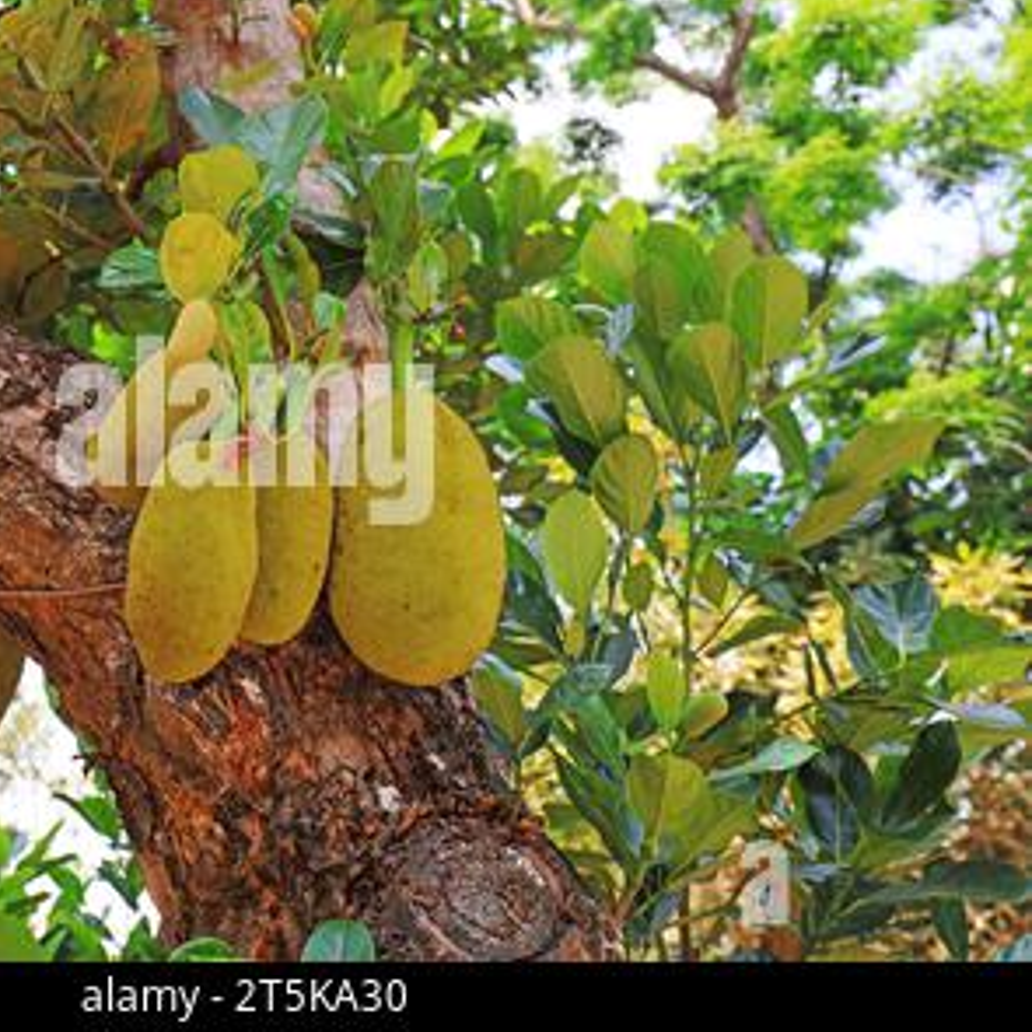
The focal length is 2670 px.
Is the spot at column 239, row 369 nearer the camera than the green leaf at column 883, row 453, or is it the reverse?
the spot at column 239, row 369
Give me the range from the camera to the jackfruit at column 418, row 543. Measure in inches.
119.5 in
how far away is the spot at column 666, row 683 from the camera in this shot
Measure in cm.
332.0 cm
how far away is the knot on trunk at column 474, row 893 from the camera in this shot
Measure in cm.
305.3 cm
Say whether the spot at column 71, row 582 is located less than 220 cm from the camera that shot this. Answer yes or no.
no
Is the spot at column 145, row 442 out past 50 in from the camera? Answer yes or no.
yes
